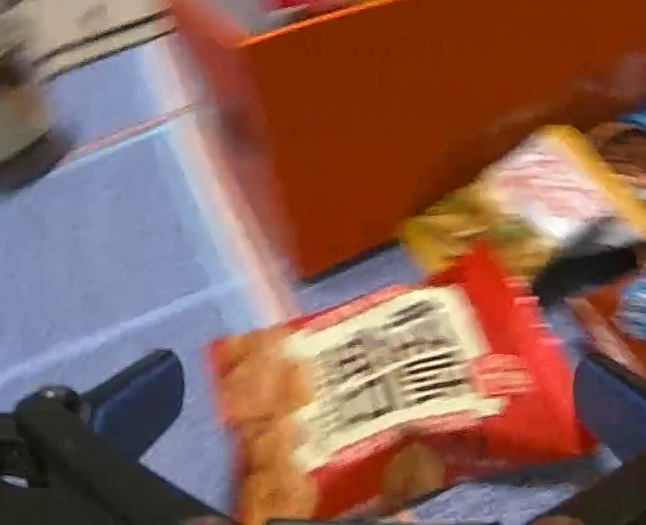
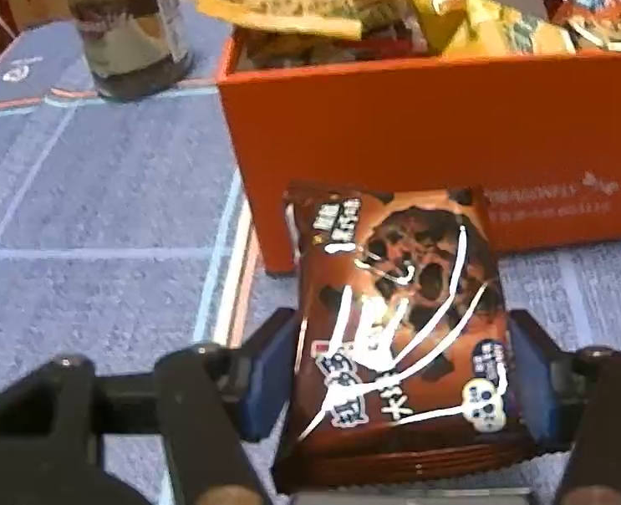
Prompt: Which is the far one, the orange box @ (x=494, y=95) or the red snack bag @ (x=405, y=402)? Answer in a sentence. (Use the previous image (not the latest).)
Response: My answer is the orange box.

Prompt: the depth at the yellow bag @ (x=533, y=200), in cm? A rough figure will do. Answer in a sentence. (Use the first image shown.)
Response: It's about 20 cm away.

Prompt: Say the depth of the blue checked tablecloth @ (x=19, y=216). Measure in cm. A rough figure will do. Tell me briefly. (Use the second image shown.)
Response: 35 cm.

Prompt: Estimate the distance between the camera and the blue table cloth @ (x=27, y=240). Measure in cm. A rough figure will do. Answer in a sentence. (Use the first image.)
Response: The depth is 30 cm.

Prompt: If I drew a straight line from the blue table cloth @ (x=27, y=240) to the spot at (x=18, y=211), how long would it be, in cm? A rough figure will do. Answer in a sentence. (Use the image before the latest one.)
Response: They're about 3 cm apart.

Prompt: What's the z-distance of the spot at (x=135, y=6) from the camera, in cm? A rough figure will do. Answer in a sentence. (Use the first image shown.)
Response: Its depth is about 135 cm.

